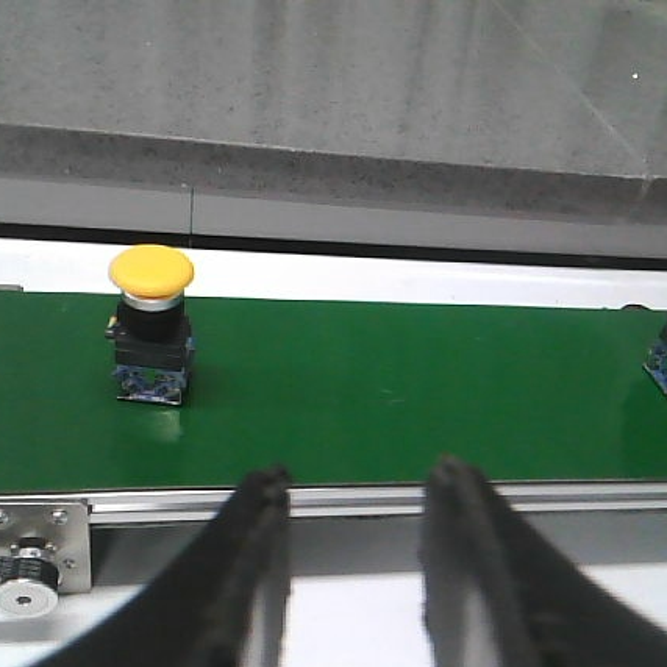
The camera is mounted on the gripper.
Prompt: what sideways direction should the yellow button at pixel (147, 272) move in to be centred in the image horizontally?
Response: Right.

Prompt: Quick one: the yellow button at pixel (147, 272) wider than 0.67 inches?
Response: Yes.

